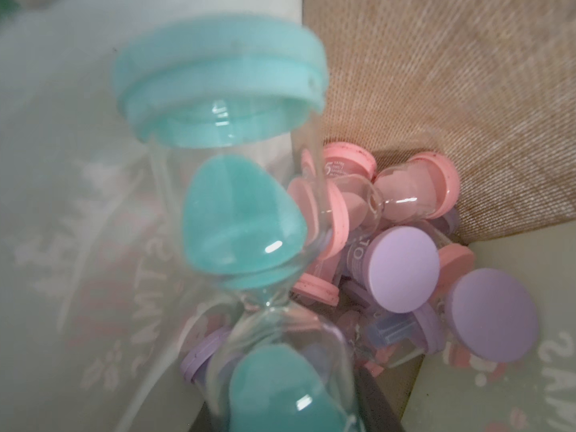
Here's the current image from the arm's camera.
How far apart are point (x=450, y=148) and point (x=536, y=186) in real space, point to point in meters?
roughly 0.046 metres
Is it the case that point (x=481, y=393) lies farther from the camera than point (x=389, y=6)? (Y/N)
Y
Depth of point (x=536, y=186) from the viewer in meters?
roughly 0.154 metres
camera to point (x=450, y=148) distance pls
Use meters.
roughly 0.165 metres
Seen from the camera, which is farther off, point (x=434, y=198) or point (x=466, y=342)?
point (x=434, y=198)
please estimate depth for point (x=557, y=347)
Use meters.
roughly 0.143 metres
